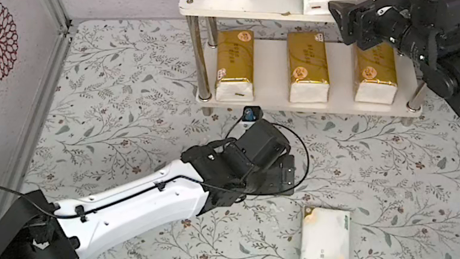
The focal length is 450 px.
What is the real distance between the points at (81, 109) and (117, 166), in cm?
19.0
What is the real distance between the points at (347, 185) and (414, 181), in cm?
14.5
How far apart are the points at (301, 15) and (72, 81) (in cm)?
65.3
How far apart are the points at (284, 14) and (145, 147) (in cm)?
45.8
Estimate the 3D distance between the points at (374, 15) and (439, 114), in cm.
51.0
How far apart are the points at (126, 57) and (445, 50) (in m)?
0.831
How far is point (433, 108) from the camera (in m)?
1.061
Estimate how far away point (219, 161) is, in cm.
61.1
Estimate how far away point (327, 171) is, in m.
0.958
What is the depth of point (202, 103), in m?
1.002
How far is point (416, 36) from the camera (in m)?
0.599
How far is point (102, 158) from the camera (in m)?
0.976
